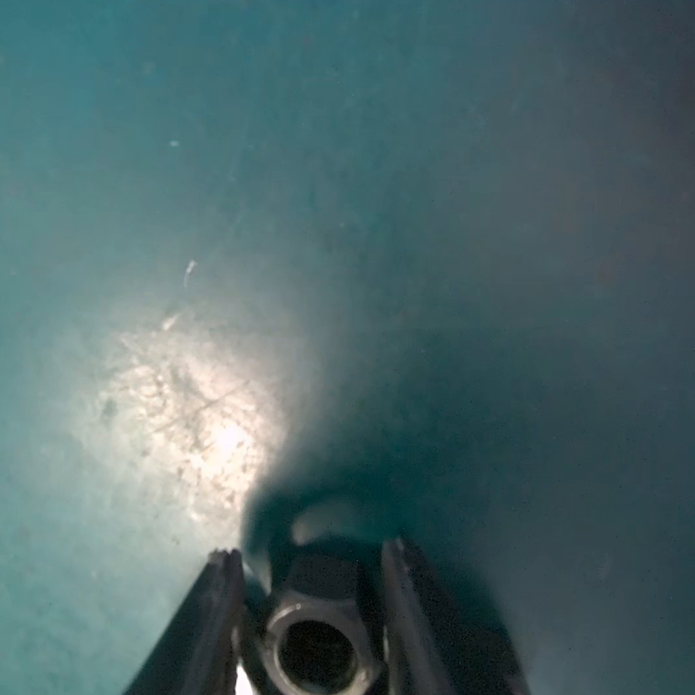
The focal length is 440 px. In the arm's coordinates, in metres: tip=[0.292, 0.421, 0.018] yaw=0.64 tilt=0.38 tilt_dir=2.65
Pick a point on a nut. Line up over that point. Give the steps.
Nut: at (322, 658)
Going straight down, the gripper lands at: (302, 594)
Gap right in the picture ≈ 0.005 m
Gap up in the picture ≈ -0.006 m
Picture right, in the arm's axes = (cos(yaw), sin(yaw)) = (cos(0.64), sin(0.64)) = (0.802, 0.597)
Picture up, in the arm's axes = (-sin(yaw), cos(yaw)) = (-0.597, 0.802)
Move = gap right * picture right + gap up * picture up = 0.005 * (0.802, 0.597) + (-0.006) * (-0.597, 0.802) = (0.008, -0.002) m
New position = tip + move = (0.292, 0.421) + (0.008, -0.002) = (0.300, 0.419) m
Length of the move = sqrt(0.008^2 + (-0.002)^2) = 0.008 m
Already lined up (within 0.02 m)? 0.008 < 0.02, so yes
